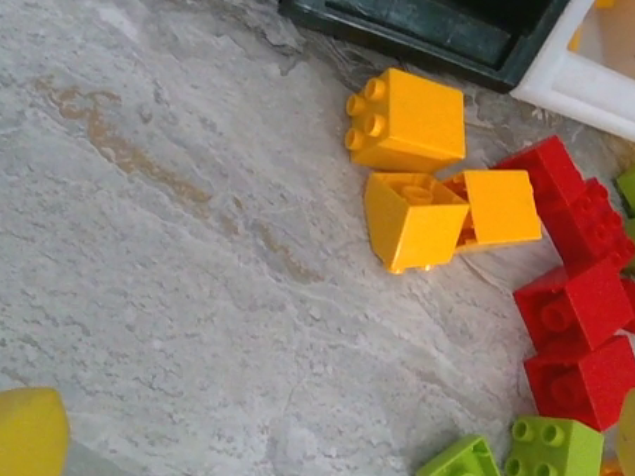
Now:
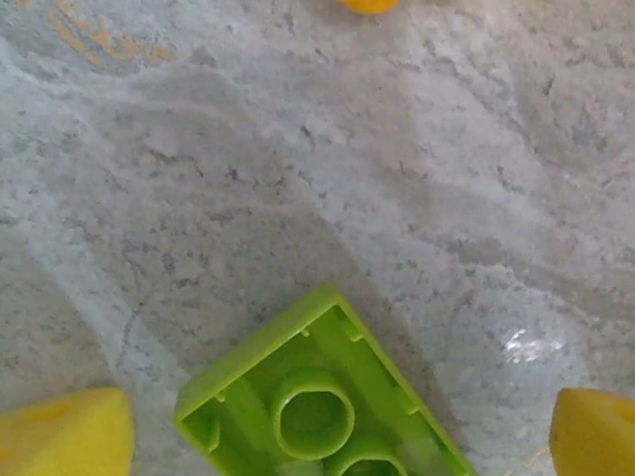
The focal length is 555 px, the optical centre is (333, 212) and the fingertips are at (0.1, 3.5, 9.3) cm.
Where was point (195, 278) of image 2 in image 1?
[320, 372]
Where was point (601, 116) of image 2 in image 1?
[470, 325]
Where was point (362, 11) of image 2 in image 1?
[392, 272]
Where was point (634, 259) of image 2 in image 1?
[486, 389]
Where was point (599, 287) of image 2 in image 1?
[474, 401]
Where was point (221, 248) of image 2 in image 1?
[332, 361]
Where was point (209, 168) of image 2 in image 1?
[330, 325]
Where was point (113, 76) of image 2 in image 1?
[301, 284]
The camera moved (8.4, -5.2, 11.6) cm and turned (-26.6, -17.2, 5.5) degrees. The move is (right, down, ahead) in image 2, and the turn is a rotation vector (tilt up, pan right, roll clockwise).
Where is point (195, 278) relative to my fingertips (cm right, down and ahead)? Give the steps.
Same point in image 1: (320, 372)
Lens distortion: small
With the camera's turn undone = (320, 372) rotated by (26.6, 17.2, -5.5) degrees = (495, 101)
Parallax in x = 495 - 195 = 300 px
Pixels from centre = 495 - 333 = 162 px
Depth = (focal length · move right - pixels from centre · move ahead) / parallax = (555 · 8.4 - 162 · 11.6) / 300 = (4662 - 1879.2) / 300 = 2782.8 / 300 = 9.3 cm
Right of the camera = (x - centre x) · depth / focal length = (195 - 333) · 9.3 / 555 = -2.3 cm
Down from the camera = (y - centre y) · depth / focal length = (278 - 212) · 9.3 / 555 = 1.1 cm
Offset = (right, down, depth) - fingertips = (-2.3, 1.1, 9.3) - (0.1, 3.5, 9.3) = (-2.4, -2.4, 0.0) cm
Would the fingertips close on that exact spot? no
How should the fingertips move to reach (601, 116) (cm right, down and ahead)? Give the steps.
Same point in image 1: (470, 325)
Lens distortion: too large to triangulate
Depth ≈ 10.2 cm
Right of the camera = (x - centre x) · depth / focal length = (601 - 333) · 10.2 / 555 = 4.9 cm
Down from the camera = (y - centre y) · depth / focal length = (116 - 212) · 10.2 / 555 = -1.8 cm
Offset = (right, down, depth) - fingertips = (4.9, -1.8, 10.2) - (0.1, 3.5, 9.3) = (4.8, -5.3, 0.9) cm
Would the fingertips close on that exact spot? no
